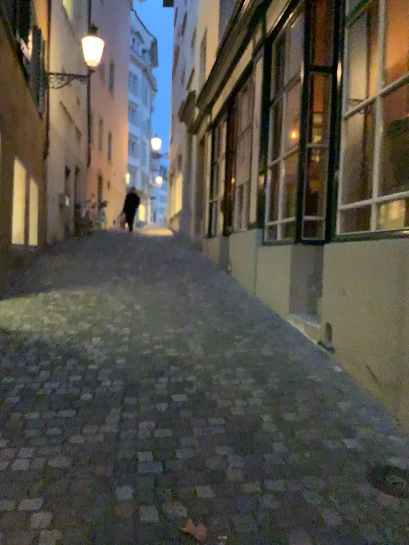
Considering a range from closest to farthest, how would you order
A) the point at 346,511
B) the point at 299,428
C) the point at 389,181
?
the point at 346,511 → the point at 299,428 → the point at 389,181

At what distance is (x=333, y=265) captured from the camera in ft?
12.1

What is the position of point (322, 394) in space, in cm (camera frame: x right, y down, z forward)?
(75, 78, 296)

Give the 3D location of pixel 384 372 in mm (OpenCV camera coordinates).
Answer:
(1119, 621, 2872)

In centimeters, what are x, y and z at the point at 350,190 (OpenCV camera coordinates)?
(116, -65, 365)

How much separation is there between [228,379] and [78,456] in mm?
1204

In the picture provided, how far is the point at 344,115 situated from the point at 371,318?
172cm

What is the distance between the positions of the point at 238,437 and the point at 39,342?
6.54 ft

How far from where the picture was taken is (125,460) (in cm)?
218

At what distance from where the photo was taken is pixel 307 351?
375 cm

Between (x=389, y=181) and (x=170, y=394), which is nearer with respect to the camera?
(x=170, y=394)

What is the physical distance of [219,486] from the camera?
2024mm

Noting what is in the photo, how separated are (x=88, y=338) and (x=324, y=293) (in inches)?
78.3

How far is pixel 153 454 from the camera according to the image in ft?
7.37

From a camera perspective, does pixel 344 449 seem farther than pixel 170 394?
No

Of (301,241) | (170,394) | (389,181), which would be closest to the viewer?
(170,394)

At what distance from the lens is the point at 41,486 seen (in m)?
1.98

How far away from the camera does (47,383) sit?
300cm

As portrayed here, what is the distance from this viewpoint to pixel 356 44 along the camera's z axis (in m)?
3.63

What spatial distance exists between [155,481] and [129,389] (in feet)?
3.11

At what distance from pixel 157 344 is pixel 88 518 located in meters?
1.99

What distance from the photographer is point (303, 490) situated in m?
2.01
